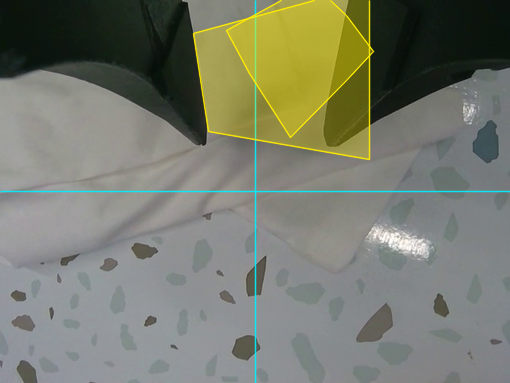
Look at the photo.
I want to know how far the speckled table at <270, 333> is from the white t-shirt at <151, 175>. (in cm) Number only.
12.5
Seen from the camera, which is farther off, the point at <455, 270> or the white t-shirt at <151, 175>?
white t-shirt at <151, 175>
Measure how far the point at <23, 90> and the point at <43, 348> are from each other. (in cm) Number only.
18.4
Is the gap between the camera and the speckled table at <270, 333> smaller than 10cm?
no
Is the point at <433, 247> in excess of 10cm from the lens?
yes
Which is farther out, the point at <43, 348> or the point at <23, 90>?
point at <43, 348>
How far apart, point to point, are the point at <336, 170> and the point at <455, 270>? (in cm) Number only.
8.4
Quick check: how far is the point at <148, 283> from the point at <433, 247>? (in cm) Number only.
17.7
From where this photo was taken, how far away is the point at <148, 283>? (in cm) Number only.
20.8
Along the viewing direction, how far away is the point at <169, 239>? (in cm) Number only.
20.4
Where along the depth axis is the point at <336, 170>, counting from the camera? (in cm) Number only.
18.0
